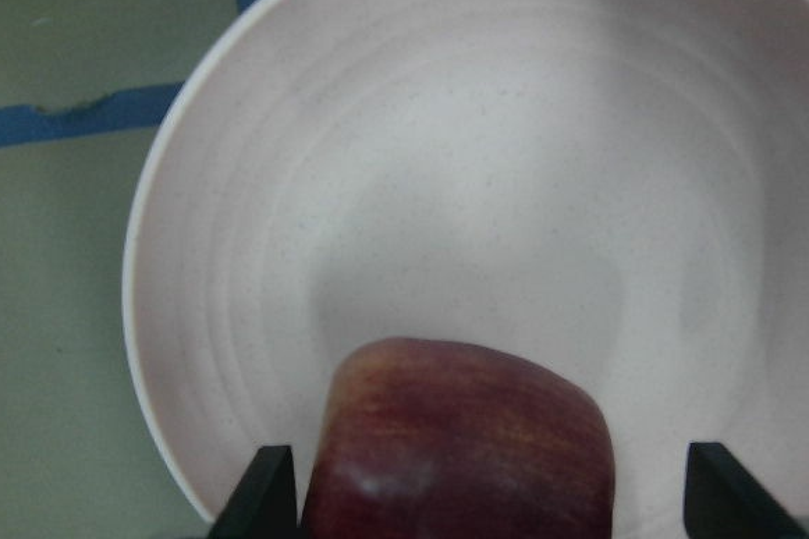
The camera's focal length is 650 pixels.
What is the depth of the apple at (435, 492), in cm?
12.6
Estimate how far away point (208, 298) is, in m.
0.17
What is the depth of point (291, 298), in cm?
17.8
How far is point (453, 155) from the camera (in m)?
0.17
